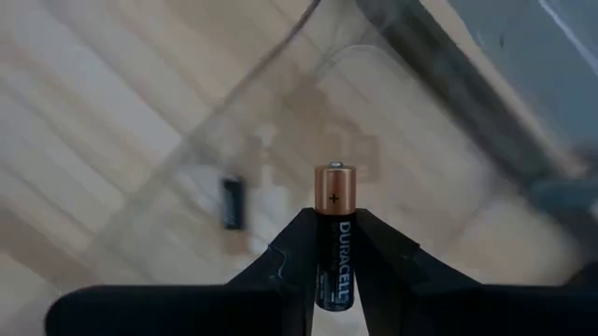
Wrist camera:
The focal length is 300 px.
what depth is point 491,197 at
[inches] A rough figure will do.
8 inches
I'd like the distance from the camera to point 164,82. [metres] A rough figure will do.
0.19 metres
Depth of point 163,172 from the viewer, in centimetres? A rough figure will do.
20 centimetres
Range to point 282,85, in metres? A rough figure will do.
0.19 metres
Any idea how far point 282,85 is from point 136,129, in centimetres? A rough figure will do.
10 centimetres
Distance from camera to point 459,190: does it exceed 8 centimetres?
yep
